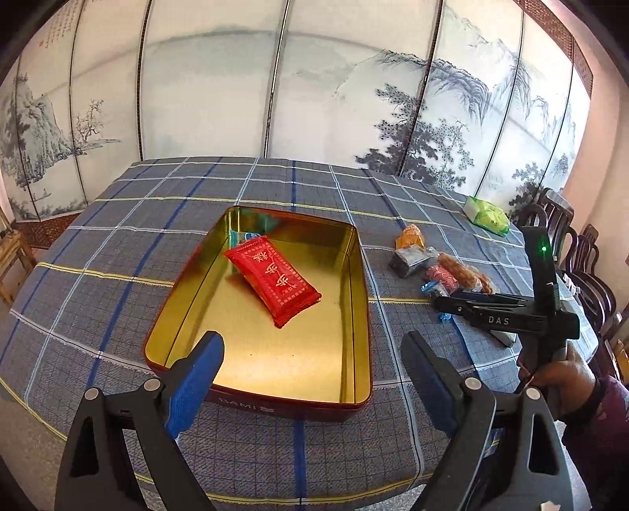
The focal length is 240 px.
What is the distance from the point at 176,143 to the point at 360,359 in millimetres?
893

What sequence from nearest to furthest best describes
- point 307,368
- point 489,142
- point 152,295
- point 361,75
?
point 307,368 → point 152,295 → point 361,75 → point 489,142

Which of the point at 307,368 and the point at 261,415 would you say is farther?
the point at 307,368

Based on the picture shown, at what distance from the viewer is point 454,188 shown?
925 mm

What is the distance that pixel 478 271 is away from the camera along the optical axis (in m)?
0.351

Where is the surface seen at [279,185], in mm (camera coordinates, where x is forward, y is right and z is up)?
(499, -73, 177)

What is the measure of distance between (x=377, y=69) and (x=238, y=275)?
777 millimetres

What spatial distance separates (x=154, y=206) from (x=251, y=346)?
34.2cm

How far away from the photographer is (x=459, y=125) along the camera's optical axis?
710 millimetres

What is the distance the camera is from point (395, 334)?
25.7 centimetres

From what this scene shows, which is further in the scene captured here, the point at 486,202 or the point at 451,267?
the point at 486,202

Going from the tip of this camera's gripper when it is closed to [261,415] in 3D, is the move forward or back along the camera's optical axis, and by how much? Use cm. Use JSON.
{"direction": "forward", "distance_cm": 4.2}

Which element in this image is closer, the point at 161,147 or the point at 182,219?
the point at 182,219

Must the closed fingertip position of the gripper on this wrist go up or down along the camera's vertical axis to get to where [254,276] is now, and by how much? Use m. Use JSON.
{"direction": "up", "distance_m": 0.025}

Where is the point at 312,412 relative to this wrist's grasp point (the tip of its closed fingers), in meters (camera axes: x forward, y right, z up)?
(0.022, 0.000, -0.069)

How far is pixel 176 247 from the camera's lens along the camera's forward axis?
0.996 ft

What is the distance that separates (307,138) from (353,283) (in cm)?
65.4

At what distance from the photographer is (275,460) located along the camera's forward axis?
0.144 meters

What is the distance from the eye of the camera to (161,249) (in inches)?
11.66

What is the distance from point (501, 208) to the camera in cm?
101.6

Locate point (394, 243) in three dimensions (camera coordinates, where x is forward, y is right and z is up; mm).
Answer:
(401, 140, 43)

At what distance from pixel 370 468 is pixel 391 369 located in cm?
10.5

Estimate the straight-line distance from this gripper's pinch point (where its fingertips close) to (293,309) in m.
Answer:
0.127

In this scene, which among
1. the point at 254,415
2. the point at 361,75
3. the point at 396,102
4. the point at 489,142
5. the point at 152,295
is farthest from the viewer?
the point at 489,142

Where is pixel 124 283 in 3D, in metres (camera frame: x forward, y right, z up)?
(0.238, -0.239, -0.020)

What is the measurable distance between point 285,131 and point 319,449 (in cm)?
83.4

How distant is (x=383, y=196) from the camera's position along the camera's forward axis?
0.547 meters
